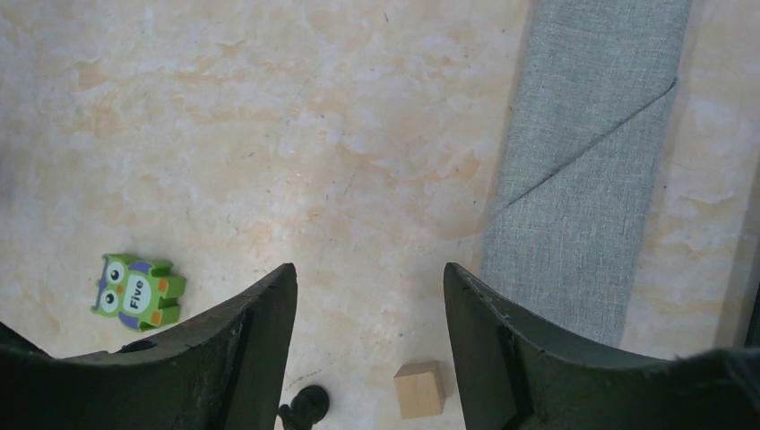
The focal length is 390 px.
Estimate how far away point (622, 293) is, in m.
0.205
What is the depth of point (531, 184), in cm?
22.3
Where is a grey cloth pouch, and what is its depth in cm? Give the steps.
Pixel: (597, 85)
Opposite edges: (507, 141), (655, 173)
Apparent size = sqrt((655 - 507)**2 + (173 - 141)**2) = 151 px
True size ~ 8.1 cm
Distance = focal length * true size / apparent size = 390 * 8.1 / 151 = 20.9 cm
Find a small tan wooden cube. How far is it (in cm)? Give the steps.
Pixel: (420, 394)
Opposite edges: (397, 393), (442, 386)
Apparent size = sqrt((442 - 397)**2 + (393 - 386)**2) = 46 px
True size ~ 2.7 cm
Distance = focal length * true size / apparent size = 390 * 2.7 / 46 = 22.9 cm
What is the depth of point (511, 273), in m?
0.218
